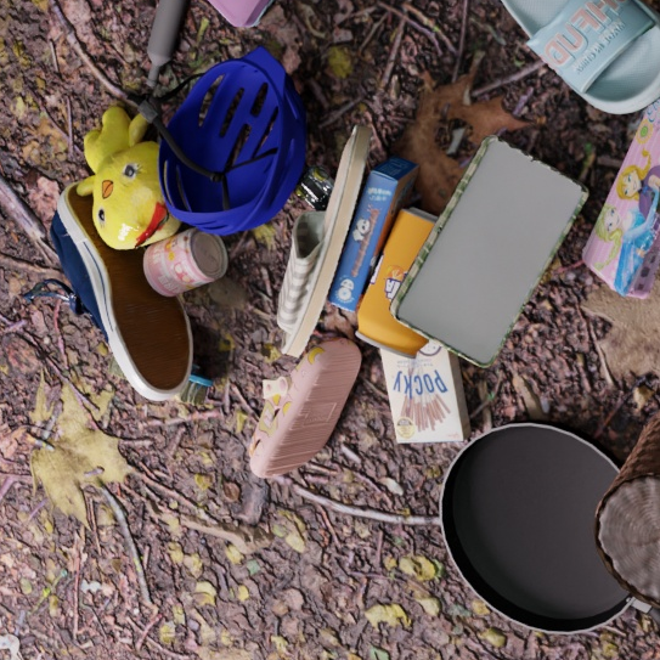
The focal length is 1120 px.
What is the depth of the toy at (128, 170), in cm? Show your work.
Edges: (109, 107), (148, 245)
Physical span across the line of sight: about 16.7 cm
Apparent span = sqrt((148 - 109)^2 + (245 - 107)^2) = 143 px
Depth = focal length * physical span / apparent span = 1120 * 16.7 / 143 = 130.8 cm
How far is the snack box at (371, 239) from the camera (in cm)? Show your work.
Edges: (401, 158), (332, 305)
Physical span across the line of sight: about 16.9 cm
Apparent span = sqrt((401 - 332)^2 + (305 - 158)^2) = 162 px
Depth = focal length * physical span / apparent span = 1120 * 16.9 / 162 = 116.8 cm
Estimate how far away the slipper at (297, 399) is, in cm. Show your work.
Edges: (332, 338), (270, 478)
Physical span across the line of sight: about 17.2 cm
Apparent span = sqrt((332 - 270)^2 + (478 - 338)^2) = 153 px
Depth = focal length * physical span / apparent span = 1120 * 17.2 / 153 = 125.9 cm
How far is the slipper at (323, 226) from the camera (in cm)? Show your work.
Edges: (355, 126), (284, 355)
Physical span across the line of sight: about 25.0 cm
Apparent span = sqrt((355 - 284)^2 + (355 - 126)^2) = 240 px
Depth = focal length * physical span / apparent span = 1120 * 25.0 / 240 = 116.7 cm
